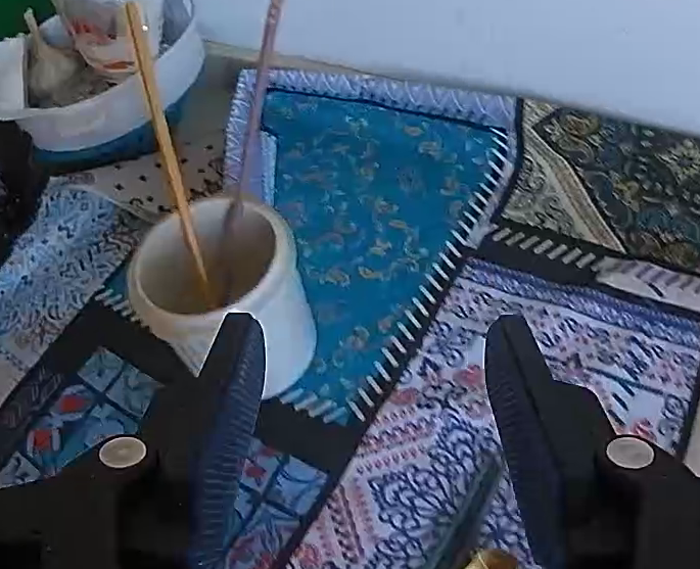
Input: I want to know how far pixel [240, 27] is from the camera.
Output: 51.9 centimeters.
Input: depth from camera for pixel [290, 493]
Output: 33.9 centimeters.
Input: Distance of pixel [255, 565] relative to pixel [290, 493]?
Output: 4.6 centimeters.
Input: Work out how far pixel [596, 328] is from pixel [56, 387].
Output: 35.6 centimeters.
Input: Can you tell how far pixel [132, 508] is from the camera?
Output: 7.7 centimeters.
